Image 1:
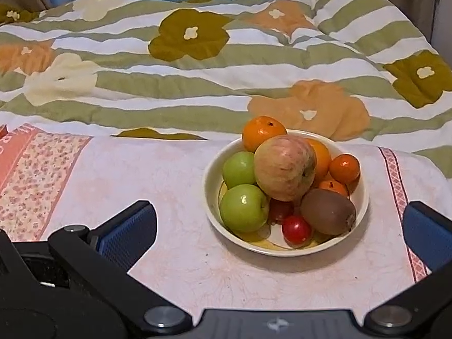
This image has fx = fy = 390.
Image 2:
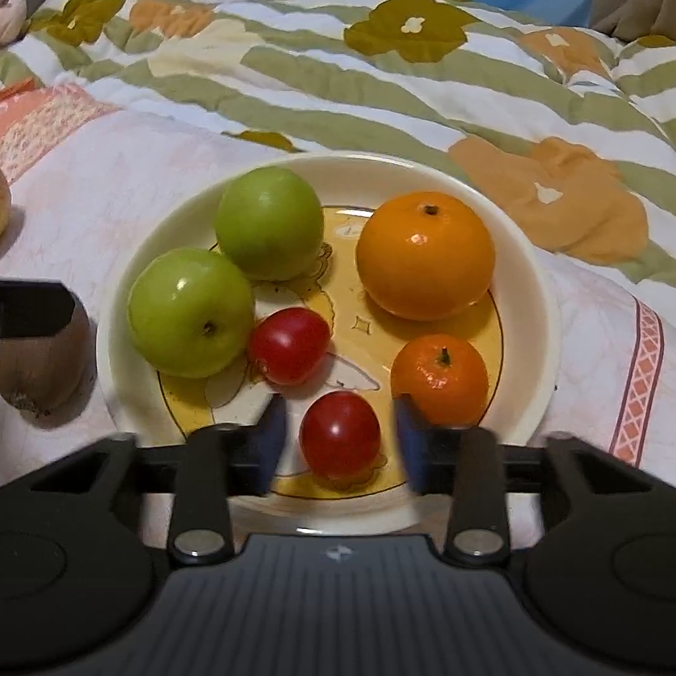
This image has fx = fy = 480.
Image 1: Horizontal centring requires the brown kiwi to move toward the left.
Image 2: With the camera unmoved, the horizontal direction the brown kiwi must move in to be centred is right.
